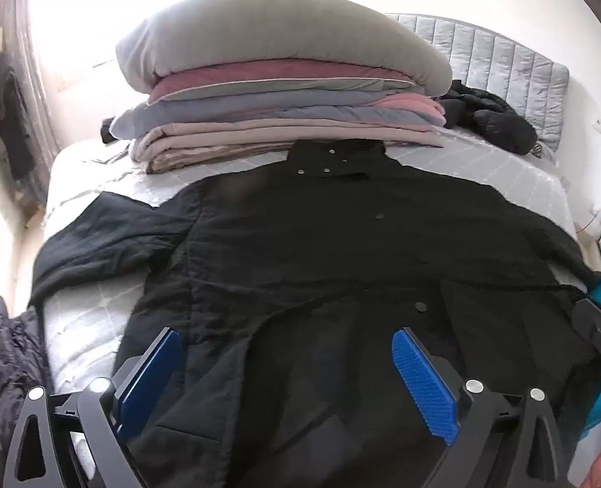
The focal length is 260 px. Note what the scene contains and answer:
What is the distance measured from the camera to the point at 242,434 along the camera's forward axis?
13.8cm

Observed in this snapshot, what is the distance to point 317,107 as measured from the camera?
24.25 inches

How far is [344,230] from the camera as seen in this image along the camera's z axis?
0.362 metres

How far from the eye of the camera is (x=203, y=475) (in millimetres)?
100

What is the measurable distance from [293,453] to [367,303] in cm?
17.6

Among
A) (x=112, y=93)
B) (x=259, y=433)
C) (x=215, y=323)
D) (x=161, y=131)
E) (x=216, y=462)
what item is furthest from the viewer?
(x=112, y=93)

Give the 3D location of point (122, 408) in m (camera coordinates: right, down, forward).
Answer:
(-0.053, 0.049, 0.054)

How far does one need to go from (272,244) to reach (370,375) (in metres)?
0.193

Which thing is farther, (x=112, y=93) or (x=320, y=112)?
(x=112, y=93)

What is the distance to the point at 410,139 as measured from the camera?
682 millimetres

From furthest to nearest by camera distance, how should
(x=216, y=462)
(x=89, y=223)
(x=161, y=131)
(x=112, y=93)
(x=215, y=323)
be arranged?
1. (x=112, y=93)
2. (x=161, y=131)
3. (x=89, y=223)
4. (x=215, y=323)
5. (x=216, y=462)

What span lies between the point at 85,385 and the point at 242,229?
27.3 centimetres

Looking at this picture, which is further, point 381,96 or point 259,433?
point 381,96

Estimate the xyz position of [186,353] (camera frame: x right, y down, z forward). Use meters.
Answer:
(-0.100, 0.096, 0.203)

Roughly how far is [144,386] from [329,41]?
678mm

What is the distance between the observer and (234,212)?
37.5cm

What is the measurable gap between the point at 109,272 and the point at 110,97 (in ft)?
6.128

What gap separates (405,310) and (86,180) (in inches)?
31.41

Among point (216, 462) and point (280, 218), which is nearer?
point (216, 462)

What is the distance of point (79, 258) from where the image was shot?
0.889ft

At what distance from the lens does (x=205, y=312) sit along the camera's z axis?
0.232 m

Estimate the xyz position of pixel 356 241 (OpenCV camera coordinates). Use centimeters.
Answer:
(7.4, -0.3, 34.4)

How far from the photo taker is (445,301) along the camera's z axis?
276 mm
